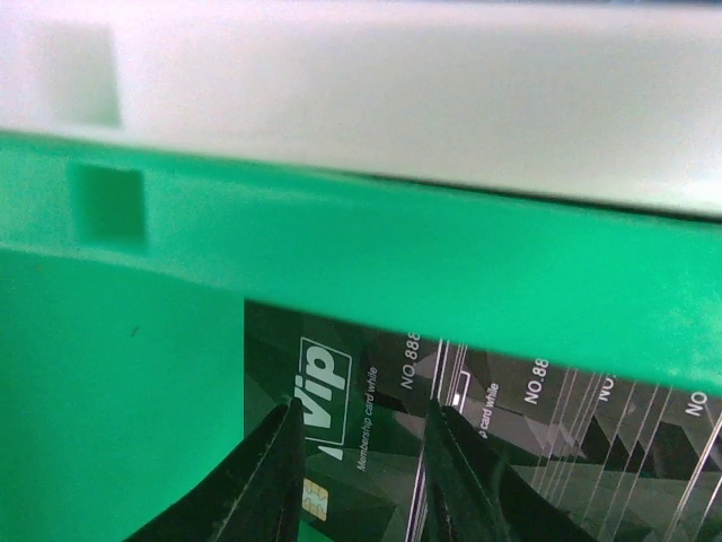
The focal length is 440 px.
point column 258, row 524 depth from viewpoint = 6.1 centimeters
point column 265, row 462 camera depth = 6.5 centimeters
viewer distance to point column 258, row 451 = 6.9 centimeters
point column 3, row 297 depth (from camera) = 7.8 centimeters
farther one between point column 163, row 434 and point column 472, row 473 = point column 163, row 434
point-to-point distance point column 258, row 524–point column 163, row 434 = 7.1 centimeters
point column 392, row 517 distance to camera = 14.1 centimeters
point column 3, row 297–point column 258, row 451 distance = 5.4 centimeters
